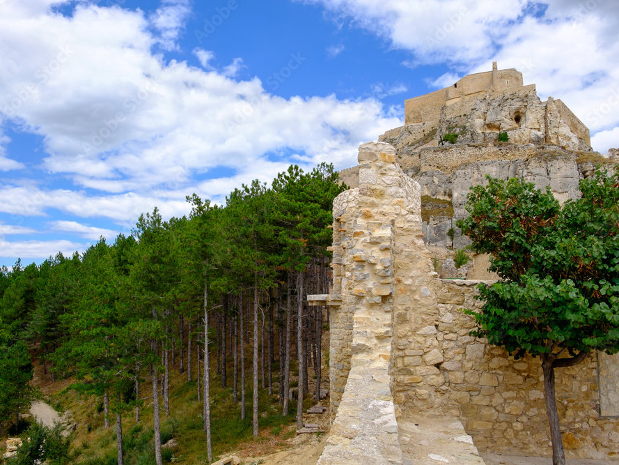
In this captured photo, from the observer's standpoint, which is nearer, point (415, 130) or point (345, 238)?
point (345, 238)

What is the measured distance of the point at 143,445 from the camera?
15.3 metres

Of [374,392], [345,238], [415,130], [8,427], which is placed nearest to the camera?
[374,392]

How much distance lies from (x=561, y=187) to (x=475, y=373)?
36409mm

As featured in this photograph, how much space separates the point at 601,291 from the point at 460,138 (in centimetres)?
4639

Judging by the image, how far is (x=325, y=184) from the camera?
53.6 ft

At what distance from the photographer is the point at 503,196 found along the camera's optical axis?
5.30 meters

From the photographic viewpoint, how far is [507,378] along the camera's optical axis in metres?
5.55

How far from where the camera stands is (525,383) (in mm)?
5529

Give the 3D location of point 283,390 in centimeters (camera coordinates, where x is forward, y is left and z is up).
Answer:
(1722, 118, -721)

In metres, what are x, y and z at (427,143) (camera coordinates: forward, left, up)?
(49.63, -15.39, 11.57)

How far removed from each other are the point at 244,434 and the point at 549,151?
3720 cm

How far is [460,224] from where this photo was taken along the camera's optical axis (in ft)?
19.1

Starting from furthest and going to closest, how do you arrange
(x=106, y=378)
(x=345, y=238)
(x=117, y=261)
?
(x=117, y=261), (x=106, y=378), (x=345, y=238)

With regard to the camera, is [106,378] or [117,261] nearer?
[106,378]

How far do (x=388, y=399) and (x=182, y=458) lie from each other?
13.9 m

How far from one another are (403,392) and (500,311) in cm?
174

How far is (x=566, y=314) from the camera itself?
13.5 ft

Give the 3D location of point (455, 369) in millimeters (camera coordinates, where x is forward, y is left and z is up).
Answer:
(5530, -2119, -2000)

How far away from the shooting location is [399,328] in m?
5.49

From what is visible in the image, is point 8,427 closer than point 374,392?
No

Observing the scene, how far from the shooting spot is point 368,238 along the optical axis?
5.27 meters

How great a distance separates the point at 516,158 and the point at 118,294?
38577 millimetres
